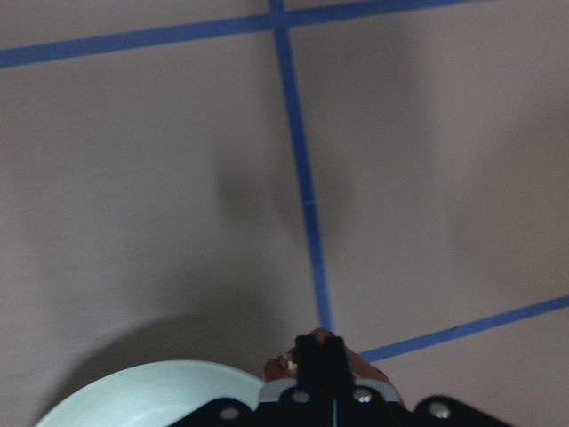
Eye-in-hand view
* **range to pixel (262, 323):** 28.4 cm
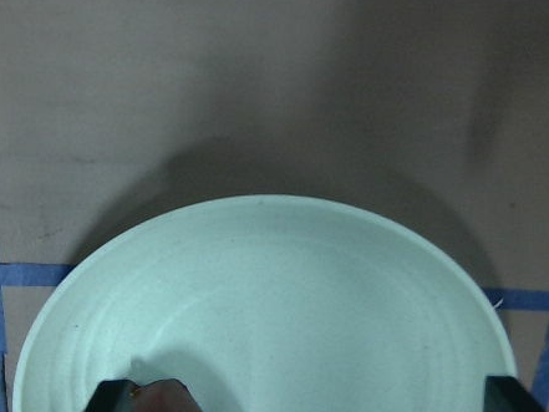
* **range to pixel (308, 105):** 21.3 cm
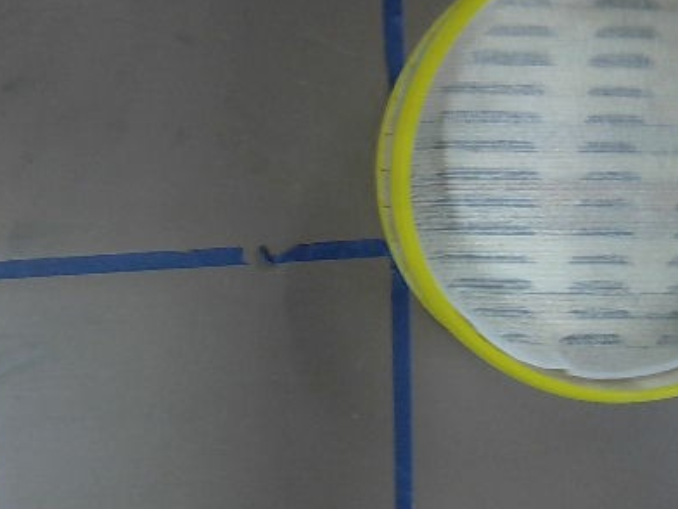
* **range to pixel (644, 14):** 40.9 cm
